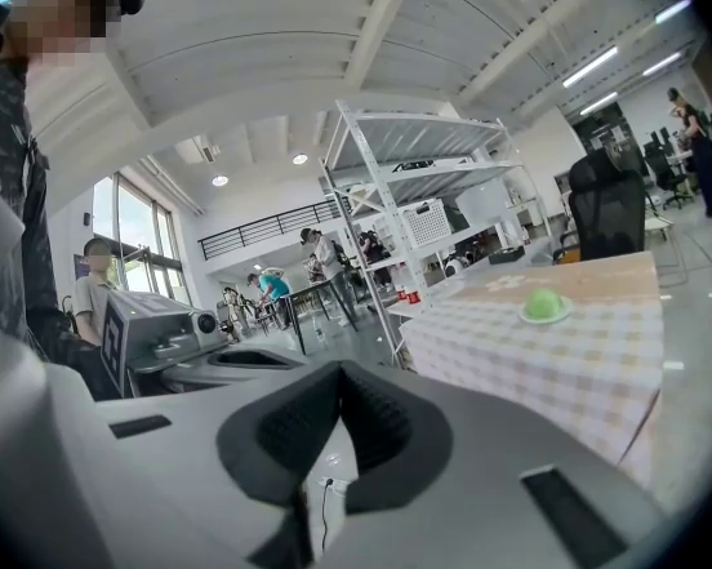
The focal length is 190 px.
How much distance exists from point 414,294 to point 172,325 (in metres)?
1.230

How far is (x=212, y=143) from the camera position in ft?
10.847

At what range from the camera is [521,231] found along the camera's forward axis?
1875mm

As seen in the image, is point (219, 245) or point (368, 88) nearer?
point (368, 88)

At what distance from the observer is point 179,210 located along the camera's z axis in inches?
173.95

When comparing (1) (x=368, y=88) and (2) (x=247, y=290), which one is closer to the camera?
(1) (x=368, y=88)

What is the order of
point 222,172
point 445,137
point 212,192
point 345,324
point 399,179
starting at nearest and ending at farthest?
point 399,179, point 445,137, point 345,324, point 222,172, point 212,192

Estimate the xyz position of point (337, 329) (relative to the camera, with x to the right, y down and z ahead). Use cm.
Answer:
(-25.8, 63.7, 270.9)

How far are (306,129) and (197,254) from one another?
518.3 centimetres

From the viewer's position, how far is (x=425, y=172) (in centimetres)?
97.1

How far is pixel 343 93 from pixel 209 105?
4.072 ft

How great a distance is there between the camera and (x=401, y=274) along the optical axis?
123.6 centimetres

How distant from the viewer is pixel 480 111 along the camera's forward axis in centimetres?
244.4

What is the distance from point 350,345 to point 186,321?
2023mm

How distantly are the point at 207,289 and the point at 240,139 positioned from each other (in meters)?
4.555

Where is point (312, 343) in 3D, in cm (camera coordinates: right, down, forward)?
(-53.4, 75.4, 238.3)

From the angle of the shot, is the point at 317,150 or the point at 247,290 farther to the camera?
the point at 247,290

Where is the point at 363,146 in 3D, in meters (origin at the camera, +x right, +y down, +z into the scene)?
(0.046, -0.709, 0.857)

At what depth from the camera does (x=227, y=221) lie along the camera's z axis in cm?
555.8

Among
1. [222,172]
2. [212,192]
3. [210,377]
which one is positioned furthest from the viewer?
[212,192]

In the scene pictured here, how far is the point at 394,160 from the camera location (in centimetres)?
159.0

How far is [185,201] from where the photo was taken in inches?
171.37

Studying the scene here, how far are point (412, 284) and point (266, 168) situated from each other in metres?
6.606
